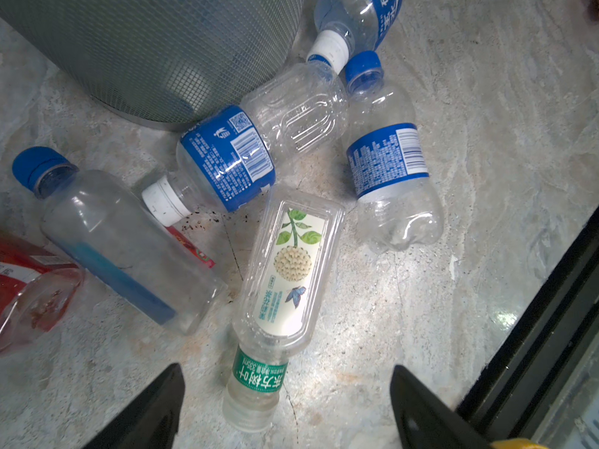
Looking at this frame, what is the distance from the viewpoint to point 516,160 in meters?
0.282

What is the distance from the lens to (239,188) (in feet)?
0.570

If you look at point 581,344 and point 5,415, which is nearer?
point 5,415

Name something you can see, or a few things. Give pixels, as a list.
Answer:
- green neck band (260, 373)

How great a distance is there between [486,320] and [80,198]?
1.166 feet

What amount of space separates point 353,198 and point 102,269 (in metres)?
0.204

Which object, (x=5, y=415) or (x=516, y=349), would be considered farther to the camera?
(x=516, y=349)

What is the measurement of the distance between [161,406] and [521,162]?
0.366m

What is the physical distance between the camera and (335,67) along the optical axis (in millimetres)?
208

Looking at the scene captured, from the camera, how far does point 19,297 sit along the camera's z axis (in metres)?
0.140

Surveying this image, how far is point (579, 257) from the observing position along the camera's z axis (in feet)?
0.924

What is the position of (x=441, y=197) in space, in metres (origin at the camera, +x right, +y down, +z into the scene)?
(0.140, -0.025, 0.260)

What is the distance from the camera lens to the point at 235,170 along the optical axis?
0.167 m

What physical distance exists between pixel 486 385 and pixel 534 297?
0.324 ft

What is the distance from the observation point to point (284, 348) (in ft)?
0.540

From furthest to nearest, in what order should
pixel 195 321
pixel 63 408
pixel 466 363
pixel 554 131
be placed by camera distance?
pixel 554 131, pixel 466 363, pixel 63 408, pixel 195 321

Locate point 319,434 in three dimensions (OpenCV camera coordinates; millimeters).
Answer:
(17, 170, 214)

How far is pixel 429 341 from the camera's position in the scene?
0.792 ft
